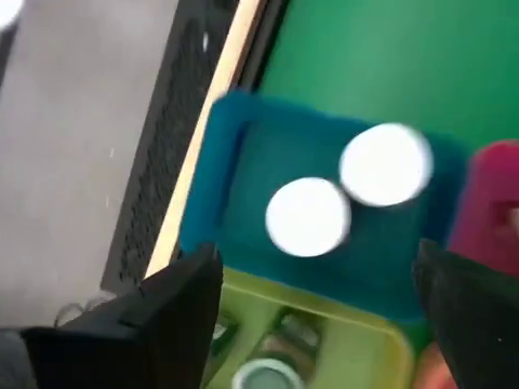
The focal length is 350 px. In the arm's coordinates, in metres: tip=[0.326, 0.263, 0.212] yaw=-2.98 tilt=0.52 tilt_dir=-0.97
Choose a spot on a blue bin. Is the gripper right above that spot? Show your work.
Blue bin: pixel (238, 152)
Spot straight below the gripper: (351, 245)
Gap right in the image ≈ -0.093 m
Gap up in the image ≈ 0.080 m
Image right, in the arm's axes = (cos(yaw), sin(yaw)) = (cos(-2.98), sin(-2.98)) = (-0.987, -0.161)
Image up, in the arm's axes = (-sin(yaw), cos(yaw)) = (0.161, -0.987)
Move = gap right * image right + gap up * image up = -0.093 * (-0.987, -0.161) + 0.080 * (0.161, -0.987) = (0.105, -0.064) m
Target = tip + move = (0.326, 0.263) + (0.105, -0.064) = (0.431, 0.199) m
Distance to move = sqrt(0.105^2 + (-0.064)^2) = 0.123 m
Lined up (within 0.02 m)? 0.123 >= 0.02, so no
